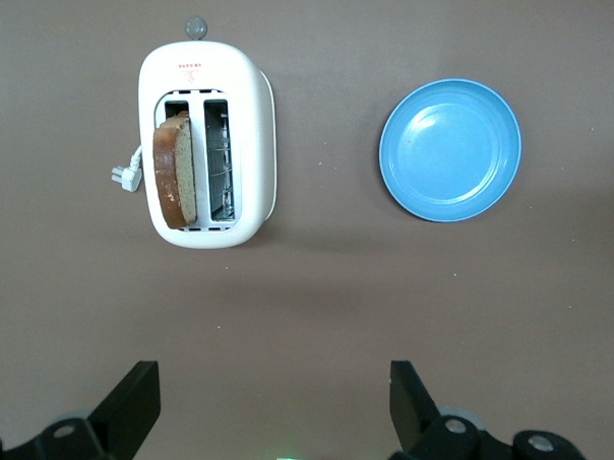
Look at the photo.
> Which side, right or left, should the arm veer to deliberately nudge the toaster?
Left
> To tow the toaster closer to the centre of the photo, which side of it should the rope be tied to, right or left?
Right
